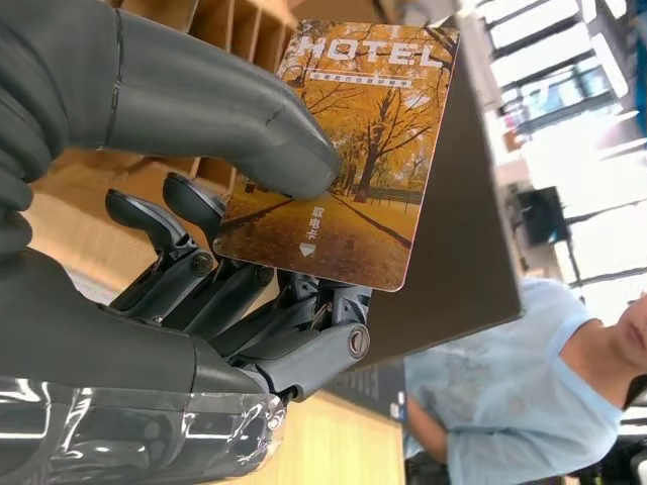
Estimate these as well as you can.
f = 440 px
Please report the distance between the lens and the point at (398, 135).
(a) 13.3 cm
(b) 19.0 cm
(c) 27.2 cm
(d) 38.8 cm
a
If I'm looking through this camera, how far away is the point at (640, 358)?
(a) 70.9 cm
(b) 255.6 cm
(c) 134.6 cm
a
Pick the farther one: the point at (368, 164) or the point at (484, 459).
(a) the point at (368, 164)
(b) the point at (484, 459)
b
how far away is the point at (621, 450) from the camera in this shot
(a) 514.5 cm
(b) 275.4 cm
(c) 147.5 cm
c
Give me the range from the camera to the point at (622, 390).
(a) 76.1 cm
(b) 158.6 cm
a
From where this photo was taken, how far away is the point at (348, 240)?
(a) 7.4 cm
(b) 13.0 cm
b
